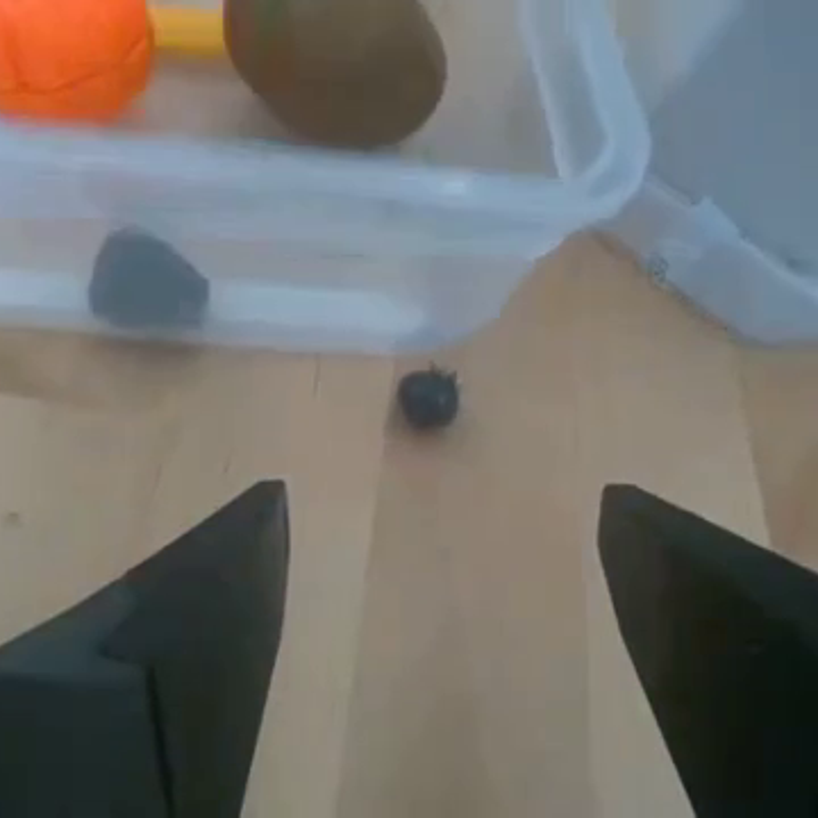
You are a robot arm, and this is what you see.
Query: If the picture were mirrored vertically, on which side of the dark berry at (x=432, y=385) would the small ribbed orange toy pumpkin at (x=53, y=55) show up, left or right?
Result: left
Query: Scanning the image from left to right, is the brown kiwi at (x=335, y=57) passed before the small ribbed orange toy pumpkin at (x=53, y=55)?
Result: no
